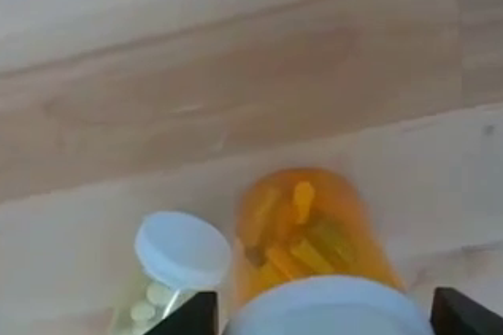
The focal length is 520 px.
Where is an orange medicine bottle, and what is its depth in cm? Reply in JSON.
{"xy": [305, 232], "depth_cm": 12.2}
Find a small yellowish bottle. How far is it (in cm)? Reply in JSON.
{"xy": [148, 296], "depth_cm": 17.0}
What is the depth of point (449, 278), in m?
0.17
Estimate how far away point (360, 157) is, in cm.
15.0
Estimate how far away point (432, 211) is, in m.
0.16
